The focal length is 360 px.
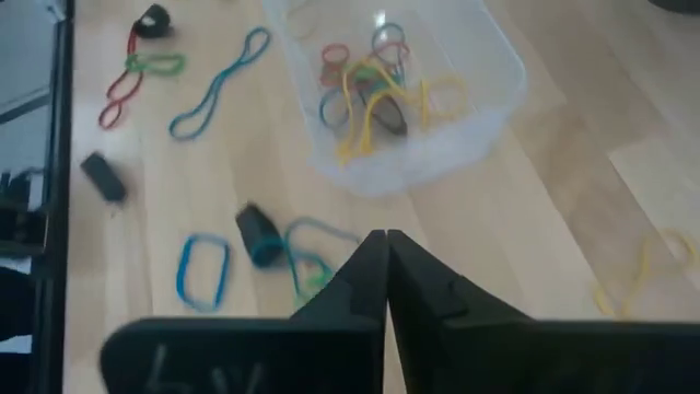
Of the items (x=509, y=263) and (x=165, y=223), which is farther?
(x=165, y=223)

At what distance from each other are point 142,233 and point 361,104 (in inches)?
9.11

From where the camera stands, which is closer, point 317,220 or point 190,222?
point 317,220

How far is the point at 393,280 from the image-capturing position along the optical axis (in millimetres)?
93

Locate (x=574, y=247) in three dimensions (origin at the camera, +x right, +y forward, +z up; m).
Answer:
(0.153, 0.235, -0.034)

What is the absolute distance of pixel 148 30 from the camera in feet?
1.326

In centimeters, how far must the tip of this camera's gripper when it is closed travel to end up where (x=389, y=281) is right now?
1.6

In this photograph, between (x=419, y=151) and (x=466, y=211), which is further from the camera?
(x=419, y=151)

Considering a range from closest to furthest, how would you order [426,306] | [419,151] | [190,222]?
[426,306] < [419,151] < [190,222]

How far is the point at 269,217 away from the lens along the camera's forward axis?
29.7cm

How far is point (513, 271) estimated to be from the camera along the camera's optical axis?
239 mm

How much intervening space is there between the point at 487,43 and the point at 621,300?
22.2 centimetres

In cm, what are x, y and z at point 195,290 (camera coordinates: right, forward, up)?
(-12.5, 29.1, -7.7)

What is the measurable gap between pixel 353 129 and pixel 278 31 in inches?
6.07

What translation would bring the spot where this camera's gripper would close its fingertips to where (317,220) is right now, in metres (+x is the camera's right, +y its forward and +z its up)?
(-0.034, 0.177, -0.001)

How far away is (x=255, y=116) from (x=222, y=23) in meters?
0.142

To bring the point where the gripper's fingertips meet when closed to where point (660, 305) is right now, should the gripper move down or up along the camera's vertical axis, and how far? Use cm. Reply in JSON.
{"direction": "down", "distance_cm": 4.8}

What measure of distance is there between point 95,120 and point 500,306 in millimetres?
461

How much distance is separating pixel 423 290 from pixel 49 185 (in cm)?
44.3

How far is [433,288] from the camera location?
7.0 cm

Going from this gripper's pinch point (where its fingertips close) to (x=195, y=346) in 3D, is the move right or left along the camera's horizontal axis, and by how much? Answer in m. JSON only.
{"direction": "left", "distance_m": 0.025}

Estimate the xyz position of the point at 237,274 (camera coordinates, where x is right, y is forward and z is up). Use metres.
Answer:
(-0.088, 0.287, -0.063)

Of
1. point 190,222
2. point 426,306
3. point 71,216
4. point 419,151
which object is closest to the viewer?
point 426,306

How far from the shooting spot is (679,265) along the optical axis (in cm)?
21.8

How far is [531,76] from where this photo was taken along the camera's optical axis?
0.285 meters

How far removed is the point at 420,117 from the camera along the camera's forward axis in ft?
0.968

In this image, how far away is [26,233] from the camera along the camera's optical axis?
1.058 feet
